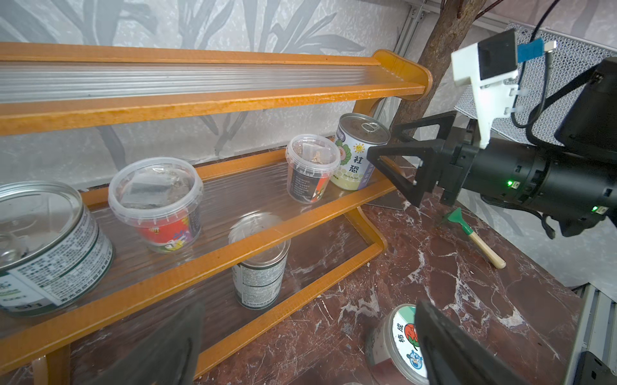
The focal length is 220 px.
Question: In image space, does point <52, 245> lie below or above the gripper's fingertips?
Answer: above

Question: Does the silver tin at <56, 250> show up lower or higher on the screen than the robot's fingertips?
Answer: higher

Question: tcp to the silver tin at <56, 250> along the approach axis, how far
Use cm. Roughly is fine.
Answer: around 5 cm

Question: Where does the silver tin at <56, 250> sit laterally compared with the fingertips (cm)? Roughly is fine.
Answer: left by 17 cm

